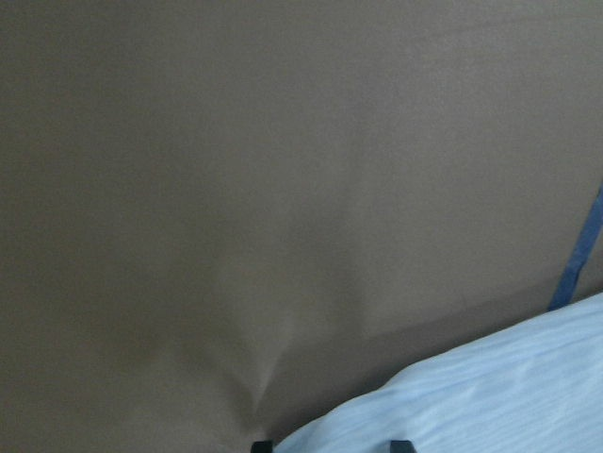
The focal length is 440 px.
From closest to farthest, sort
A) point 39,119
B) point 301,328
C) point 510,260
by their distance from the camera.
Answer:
point 39,119, point 301,328, point 510,260

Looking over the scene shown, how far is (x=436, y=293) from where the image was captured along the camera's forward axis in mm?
181

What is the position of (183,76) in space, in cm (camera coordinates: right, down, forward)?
(-4.2, -5.3, 15.3)

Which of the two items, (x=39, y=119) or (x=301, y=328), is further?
(x=301, y=328)

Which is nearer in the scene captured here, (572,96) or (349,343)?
(349,343)

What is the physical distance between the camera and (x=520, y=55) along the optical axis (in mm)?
184

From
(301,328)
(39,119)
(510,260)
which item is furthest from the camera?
(510,260)

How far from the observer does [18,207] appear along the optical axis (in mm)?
141

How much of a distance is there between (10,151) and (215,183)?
0.065m

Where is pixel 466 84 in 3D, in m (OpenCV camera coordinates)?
(0.067, -0.059, 0.179)

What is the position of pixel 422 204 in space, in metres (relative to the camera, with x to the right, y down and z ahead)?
(0.049, -0.010, 0.178)

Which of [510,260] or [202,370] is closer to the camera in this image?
[202,370]

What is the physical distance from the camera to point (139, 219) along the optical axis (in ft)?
0.495

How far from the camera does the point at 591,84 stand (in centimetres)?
19.4

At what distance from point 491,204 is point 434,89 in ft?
0.177

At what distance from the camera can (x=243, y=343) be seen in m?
0.162

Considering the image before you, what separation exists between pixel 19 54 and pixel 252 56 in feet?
0.249

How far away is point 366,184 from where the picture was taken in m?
0.172

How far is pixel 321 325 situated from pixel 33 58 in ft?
0.442

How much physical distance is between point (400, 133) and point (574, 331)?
0.110 m

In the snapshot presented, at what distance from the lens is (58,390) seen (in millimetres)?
146

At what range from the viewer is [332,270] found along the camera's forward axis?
0.169 meters

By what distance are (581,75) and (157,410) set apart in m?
0.221
